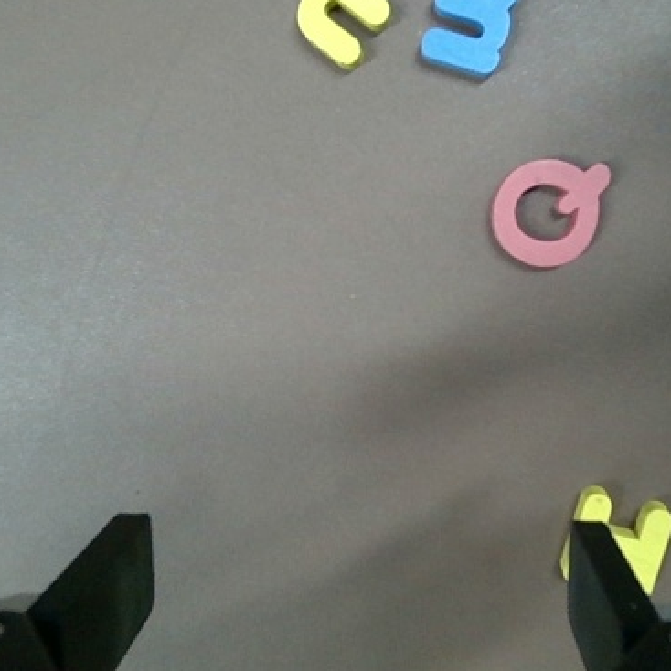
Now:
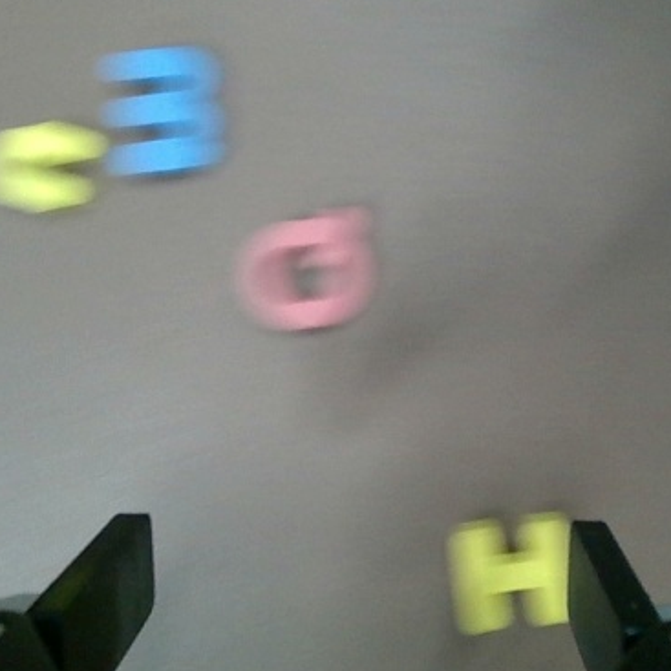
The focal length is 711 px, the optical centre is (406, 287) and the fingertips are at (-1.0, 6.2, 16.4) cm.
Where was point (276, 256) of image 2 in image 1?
[522, 188]
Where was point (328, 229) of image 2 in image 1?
[570, 175]
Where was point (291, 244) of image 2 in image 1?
[538, 180]
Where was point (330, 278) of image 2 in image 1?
[557, 222]
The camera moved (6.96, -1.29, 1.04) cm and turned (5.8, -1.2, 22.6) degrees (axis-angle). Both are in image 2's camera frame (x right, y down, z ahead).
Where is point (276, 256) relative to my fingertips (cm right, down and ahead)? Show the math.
In image 1: (522, 188)
Lens distortion: small
With the camera's turn undone = (522, 188) rotated by (-5.8, 1.2, -22.6) degrees = (503, 219)
Shift in x = 503 - 276 = 227 px
Pixels from centre = 503 - 406 = 97 px
Depth = (focal length × move right - pixels from centre × move ahead) / shift = (711 × 6.96 - 97 × 1.04) / 227 = (4948.56 - 100.88) / 227 = 4847.68 / 227 = 21.4 cm
Right of the camera = (x - centre x) × depth / focal length = (276 - 406) × 21.4 / 711 = -3.9 cm
Down from the camera = (y - centre y) × depth / focal length = (256 - 287) × 21.4 / 711 = -0.9 cm
Offset = (right, down, depth) - fingertips = (-3.9, -0.9, 21.4) - (-1.0, 6.2, 16.4) = (-2.9, -7.1, 5.0) cm
Is that point where the fingertips would close? no
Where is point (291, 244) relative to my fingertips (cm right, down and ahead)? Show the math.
In image 1: (538, 180)
Lens distortion: small
With the camera's turn undone = (538, 180) rotated by (-5.8, 1.2, -22.6) degrees = (514, 206)
Shift in x = 514 - 291 = 223 px
Pixels from centre = 514 - 406 = 108 px
Depth = (focal length × move right - pixels from centre × move ahead) / shift = (711 × 6.96 - 108 × 1.04) / 223 = (4948.56 - 112.32) / 223 = 4836.24 / 223 = 21.7 cm
Right of the camera = (x - centre x) × depth / focal length = (291 - 406) × 21.7 / 711 = -3.5 cm
Down from the camera = (y - centre y) × depth / focal length = (244 - 287) × 21.7 / 711 = -1.3 cm
Offset = (right, down, depth) - fingertips = (-3.5, -1.3, 21.7) - (-1.0, 6.2, 16.4) = (-2.5, -7.5, 5.3) cm
Is that point where the fingertips would close? no
